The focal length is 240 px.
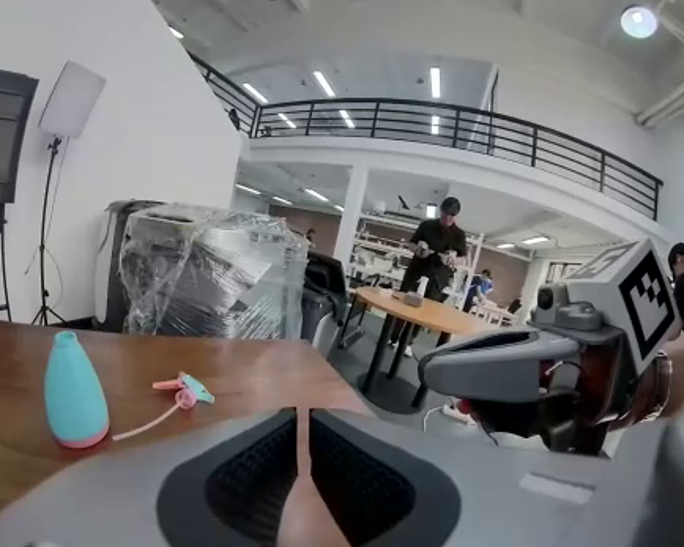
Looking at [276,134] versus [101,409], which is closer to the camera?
[101,409]

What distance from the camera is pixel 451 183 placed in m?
3.57

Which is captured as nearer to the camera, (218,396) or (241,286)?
(218,396)

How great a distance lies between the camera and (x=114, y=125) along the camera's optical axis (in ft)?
3.29

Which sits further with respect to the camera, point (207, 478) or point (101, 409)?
point (101, 409)

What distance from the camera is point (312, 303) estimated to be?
1.43 metres

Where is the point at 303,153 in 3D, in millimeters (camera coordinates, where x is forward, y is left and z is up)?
(4041, 645, 2173)

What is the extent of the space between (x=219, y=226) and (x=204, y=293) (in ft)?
0.68

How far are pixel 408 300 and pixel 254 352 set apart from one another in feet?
4.23

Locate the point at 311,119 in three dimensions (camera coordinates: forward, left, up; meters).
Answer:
(4.157, 0.507, 2.980)

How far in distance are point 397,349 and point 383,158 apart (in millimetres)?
3020

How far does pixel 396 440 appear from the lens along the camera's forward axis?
69 mm

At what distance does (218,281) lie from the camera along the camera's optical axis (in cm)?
63.0

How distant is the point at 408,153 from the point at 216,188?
2.89 meters

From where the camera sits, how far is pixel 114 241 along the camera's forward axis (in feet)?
3.22

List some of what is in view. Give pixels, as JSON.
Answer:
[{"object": "person", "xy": [440, 251]}, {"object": "bottle", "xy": [78, 391]}]

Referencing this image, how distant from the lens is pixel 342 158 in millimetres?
3858

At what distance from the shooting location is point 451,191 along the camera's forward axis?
12.535 ft
